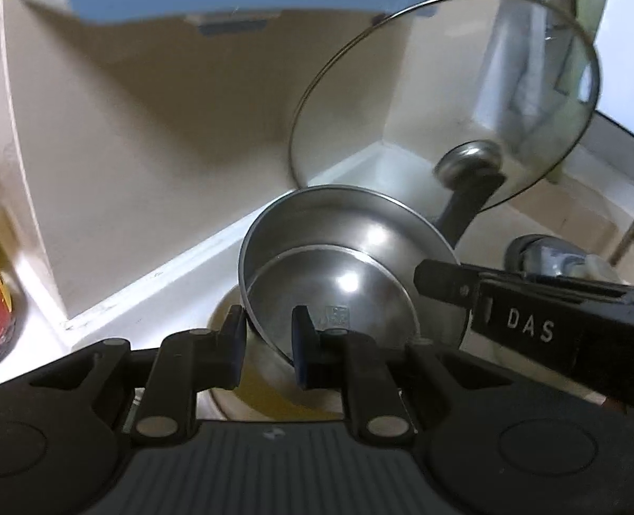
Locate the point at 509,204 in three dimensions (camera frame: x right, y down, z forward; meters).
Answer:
(0.263, -0.066, 0.488)

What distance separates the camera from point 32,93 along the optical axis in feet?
0.429

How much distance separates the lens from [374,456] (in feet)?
0.188

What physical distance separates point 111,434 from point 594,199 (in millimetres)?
599

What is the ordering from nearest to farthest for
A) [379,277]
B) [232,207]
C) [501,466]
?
[501,466] → [379,277] → [232,207]

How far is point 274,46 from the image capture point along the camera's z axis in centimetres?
25.3

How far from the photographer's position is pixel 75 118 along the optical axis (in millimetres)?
158

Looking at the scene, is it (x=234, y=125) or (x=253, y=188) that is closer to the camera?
(x=234, y=125)

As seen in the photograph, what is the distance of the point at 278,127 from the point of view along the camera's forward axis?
318 millimetres

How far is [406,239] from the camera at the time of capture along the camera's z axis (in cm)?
21.1

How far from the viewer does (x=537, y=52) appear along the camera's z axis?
0.381 meters

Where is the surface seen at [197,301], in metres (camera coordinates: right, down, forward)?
(-0.102, 0.040, 0.328)

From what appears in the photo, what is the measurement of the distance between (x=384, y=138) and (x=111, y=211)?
0.428 meters

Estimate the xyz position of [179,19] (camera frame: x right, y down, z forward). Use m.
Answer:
(-0.072, -0.128, 0.175)

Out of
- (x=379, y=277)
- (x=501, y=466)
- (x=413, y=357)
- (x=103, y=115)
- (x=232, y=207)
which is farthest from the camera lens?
(x=232, y=207)

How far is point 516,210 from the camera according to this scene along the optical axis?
486 millimetres

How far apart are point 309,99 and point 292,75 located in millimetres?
42

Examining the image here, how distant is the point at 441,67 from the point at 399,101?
7.9cm

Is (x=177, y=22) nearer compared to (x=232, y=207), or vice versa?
(x=177, y=22)

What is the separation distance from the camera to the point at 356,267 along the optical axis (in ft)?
0.711

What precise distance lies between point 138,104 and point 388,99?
0.387 metres

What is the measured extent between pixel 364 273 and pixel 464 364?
0.427 ft

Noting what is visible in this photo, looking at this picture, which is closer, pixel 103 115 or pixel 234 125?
pixel 103 115
